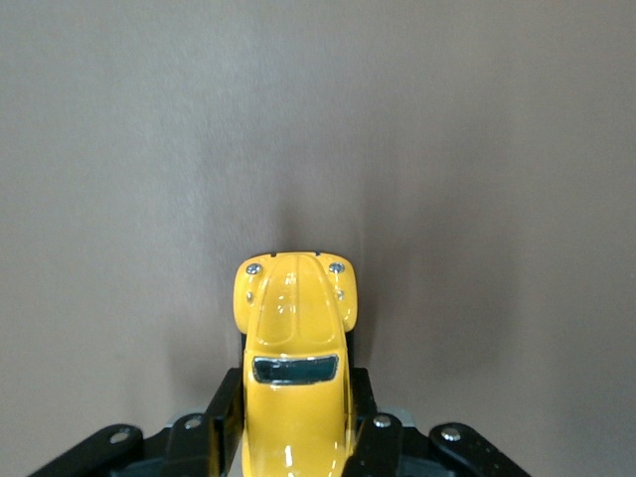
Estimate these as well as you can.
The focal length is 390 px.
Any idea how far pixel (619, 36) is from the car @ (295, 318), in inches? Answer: Around 6.7in, point to point.
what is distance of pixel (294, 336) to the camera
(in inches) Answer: Maybe 5.2in.
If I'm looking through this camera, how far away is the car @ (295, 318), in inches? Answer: Looks like 5.2in.
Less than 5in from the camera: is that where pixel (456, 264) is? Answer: nope
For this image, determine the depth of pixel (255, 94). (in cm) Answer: Close to 15.0cm.
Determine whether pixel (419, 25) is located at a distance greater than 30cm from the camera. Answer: nope
